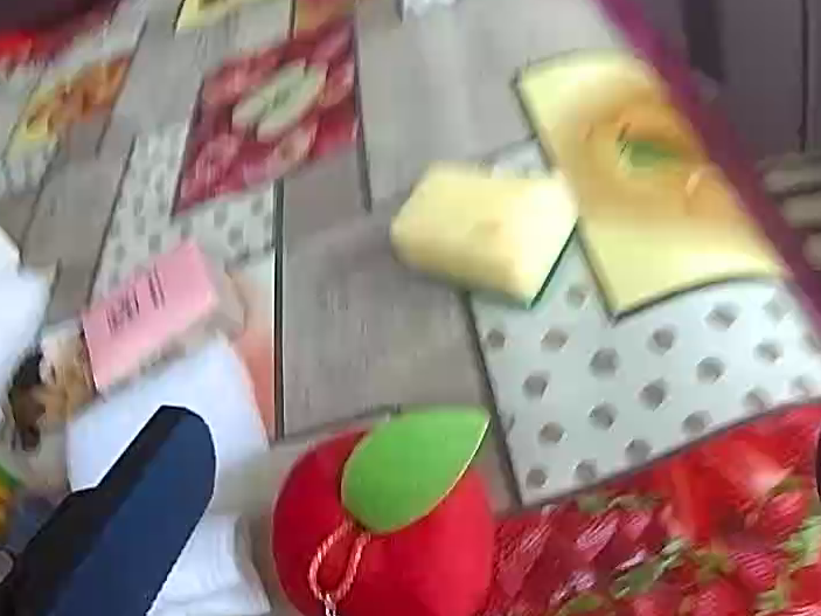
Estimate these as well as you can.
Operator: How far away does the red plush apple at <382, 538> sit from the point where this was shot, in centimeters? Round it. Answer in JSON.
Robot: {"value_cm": 17}
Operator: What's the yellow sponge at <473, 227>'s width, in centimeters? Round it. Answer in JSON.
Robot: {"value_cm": 5}
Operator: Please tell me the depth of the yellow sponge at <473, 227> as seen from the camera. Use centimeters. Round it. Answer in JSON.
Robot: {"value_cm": 27}
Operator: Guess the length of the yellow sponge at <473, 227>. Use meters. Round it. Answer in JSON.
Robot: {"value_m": 0.06}
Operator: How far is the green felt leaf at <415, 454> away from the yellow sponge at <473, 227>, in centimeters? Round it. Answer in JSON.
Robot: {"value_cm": 10}
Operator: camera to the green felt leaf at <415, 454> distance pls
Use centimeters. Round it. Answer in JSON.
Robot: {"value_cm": 18}
